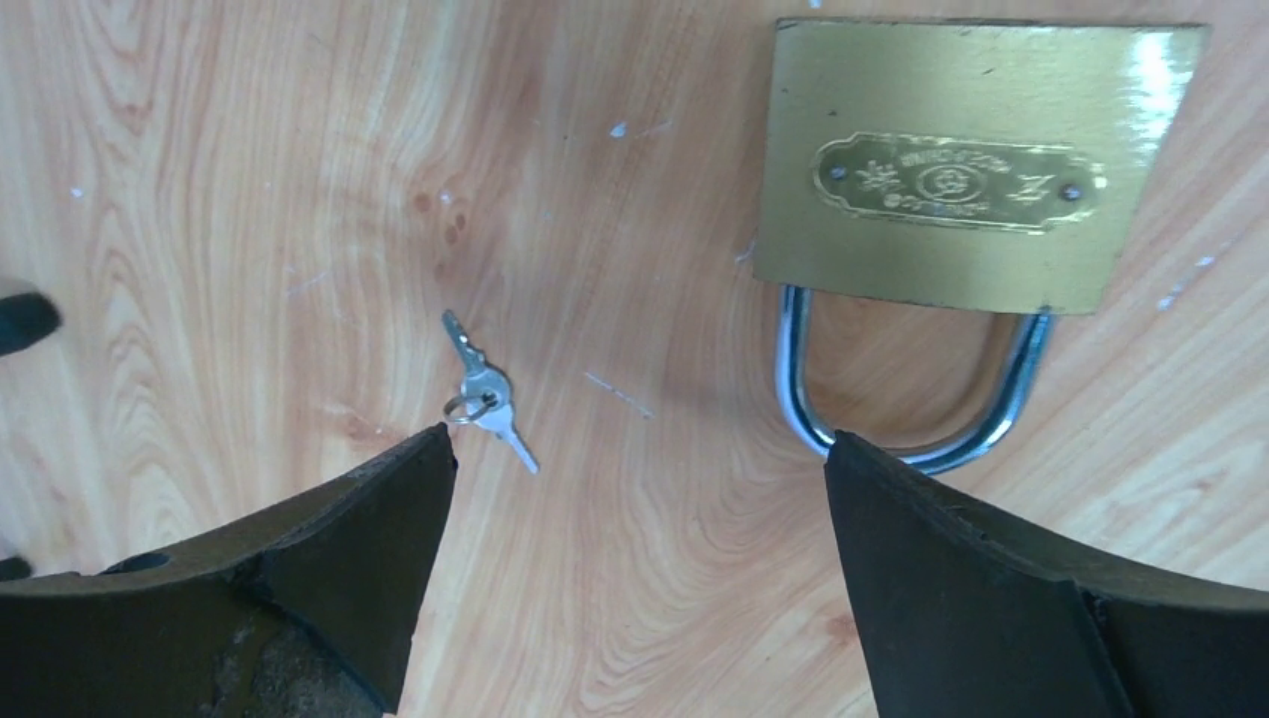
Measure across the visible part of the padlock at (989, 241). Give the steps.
Actual size ≈ 6.5 cm
Opposite edges: (761, 219), (1118, 254)
Size in the image = √((1118 - 761)² + (254 - 219)²) = 359 px
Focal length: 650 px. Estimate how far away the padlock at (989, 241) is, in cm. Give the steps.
Depth = focal length · actual size / size in the image = 650 · 6.5 / 359 = 11.8 cm
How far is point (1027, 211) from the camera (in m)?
0.12
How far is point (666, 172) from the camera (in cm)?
14.7
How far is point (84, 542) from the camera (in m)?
0.33
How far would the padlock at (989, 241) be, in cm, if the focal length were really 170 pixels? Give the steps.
Depth = focal length · actual size / size in the image = 170 · 6.5 / 359 = 3.1 cm
